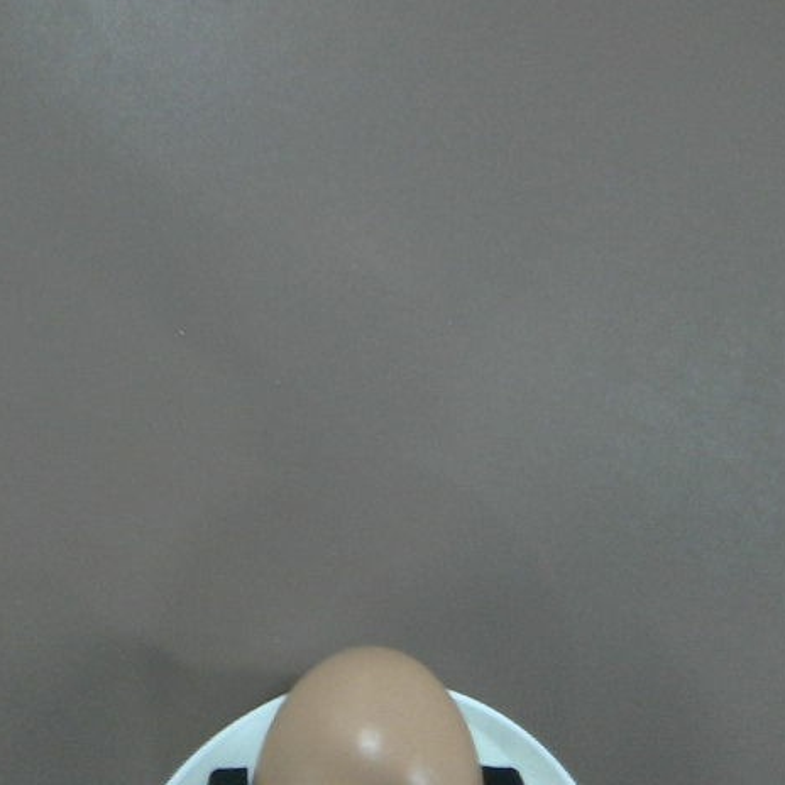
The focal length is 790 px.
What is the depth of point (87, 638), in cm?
22.1
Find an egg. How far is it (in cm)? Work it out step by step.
Position in the image: (369, 718)
Edges: (276, 715), (461, 715)
Size in pixels = 461 - 276 = 185 px
True size ≈ 3.6 cm
Depth = focal length × true size / size in pixels = 790 × 3.6 / 185 = 15.4 cm
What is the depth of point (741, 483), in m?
0.244
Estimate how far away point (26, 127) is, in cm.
23.6
